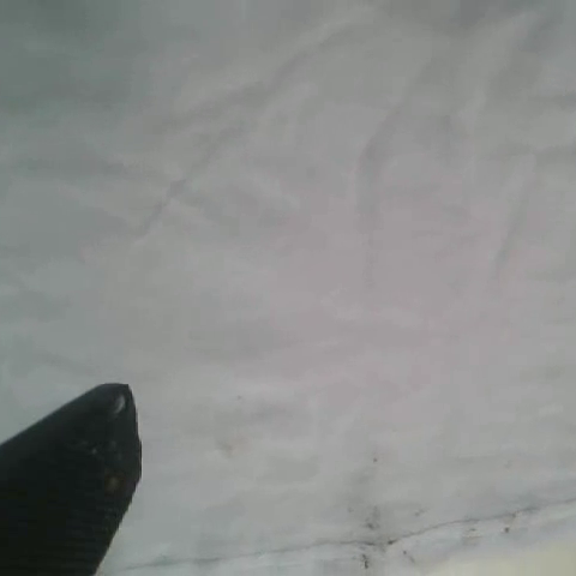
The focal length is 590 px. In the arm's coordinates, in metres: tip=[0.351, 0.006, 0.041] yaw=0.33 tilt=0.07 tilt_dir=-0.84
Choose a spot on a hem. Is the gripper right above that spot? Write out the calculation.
Hem: at (385, 528)
Where the gripper would land: (369, 298)
Offset right in the picture ≈ 0.008 m
Offset up in the picture ≈ -0.090 m
Picture right, in the arm's axes = (cos(yaw), sin(yaw)) = (cos(0.33), sin(0.33)) = (0.946, 0.324)
Picture up, in the arm's axes = (-sin(yaw), cos(yaw)) = (-0.324, 0.946)
Move = offset right × picture right + offset up × picture up = 0.008 × (0.946, 0.324) + (-0.090) × (-0.324, 0.946) = (0.037, -0.083) m
New position = tip + move = (0.351, 0.006) + (0.037, -0.083) = (0.388, -0.077) m
Distance to move = √(0.037² + (-0.083)²) = 0.091 m
Lined up (within 0.02 m)? 0.091 ≥ 0.02, so no
